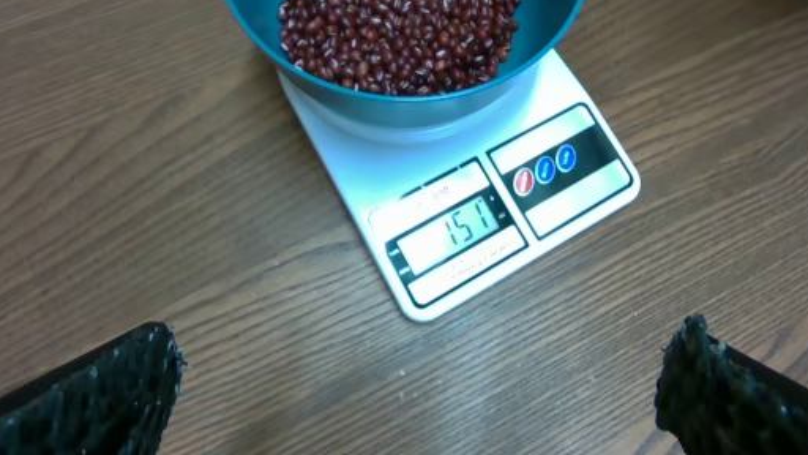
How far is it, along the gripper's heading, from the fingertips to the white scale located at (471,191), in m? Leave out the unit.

0.17

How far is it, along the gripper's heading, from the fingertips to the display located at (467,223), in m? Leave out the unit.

0.16

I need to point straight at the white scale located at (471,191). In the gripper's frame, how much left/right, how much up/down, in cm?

right 2, then down 6

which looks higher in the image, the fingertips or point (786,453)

the fingertips

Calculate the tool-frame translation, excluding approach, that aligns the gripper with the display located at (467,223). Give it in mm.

right 20, then down 70

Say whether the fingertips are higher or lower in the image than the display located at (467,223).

lower

